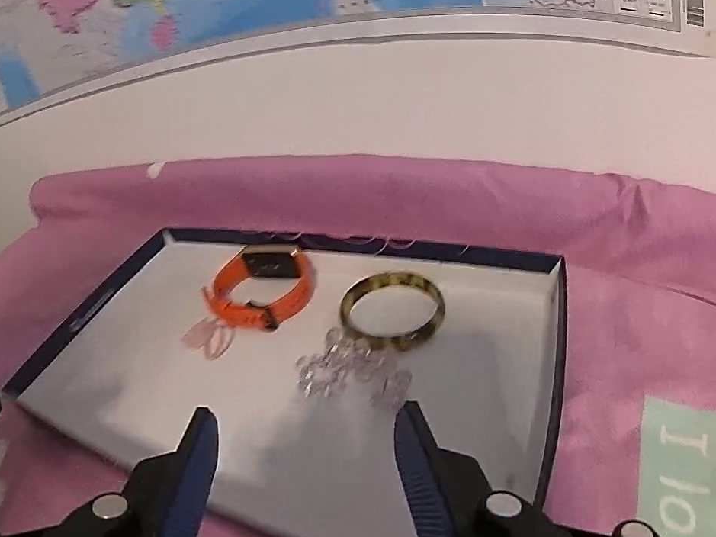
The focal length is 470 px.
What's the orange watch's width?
Approximately 0.068m
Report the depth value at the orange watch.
Approximately 0.316m
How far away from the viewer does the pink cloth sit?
Approximately 0.255m
